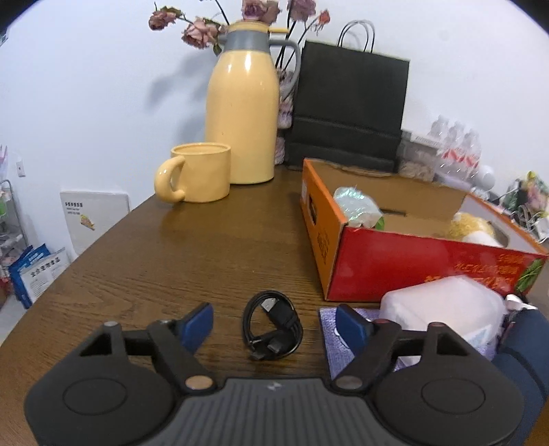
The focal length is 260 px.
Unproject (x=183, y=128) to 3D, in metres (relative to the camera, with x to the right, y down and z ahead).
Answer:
(-0.270, -0.353, 0.664)

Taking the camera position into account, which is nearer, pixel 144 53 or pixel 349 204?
pixel 349 204

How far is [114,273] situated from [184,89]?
63.1cm

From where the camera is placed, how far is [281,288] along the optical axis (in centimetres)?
22.2

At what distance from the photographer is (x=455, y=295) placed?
0.143 meters

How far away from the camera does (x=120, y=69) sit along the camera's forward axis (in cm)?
56.2

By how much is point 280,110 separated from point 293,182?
0.188 metres

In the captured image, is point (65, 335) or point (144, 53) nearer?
point (65, 335)

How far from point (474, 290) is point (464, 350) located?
0.112 meters

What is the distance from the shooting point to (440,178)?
0.546 metres

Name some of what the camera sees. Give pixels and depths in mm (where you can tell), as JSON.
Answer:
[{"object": "coiled black USB cable", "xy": [272, 324]}, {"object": "white plastic container", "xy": [442, 308], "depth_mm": 133}, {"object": "yellow mug", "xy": [195, 173], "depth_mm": 341}]

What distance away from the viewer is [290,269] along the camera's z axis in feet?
0.811

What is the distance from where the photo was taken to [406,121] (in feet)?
1.918

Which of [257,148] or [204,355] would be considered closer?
[204,355]

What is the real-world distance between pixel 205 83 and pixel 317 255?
628 mm

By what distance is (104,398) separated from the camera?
0.148 ft

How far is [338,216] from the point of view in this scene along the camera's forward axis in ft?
0.596

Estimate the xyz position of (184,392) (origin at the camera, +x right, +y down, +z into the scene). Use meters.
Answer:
(-0.024, 0.038, 0.056)
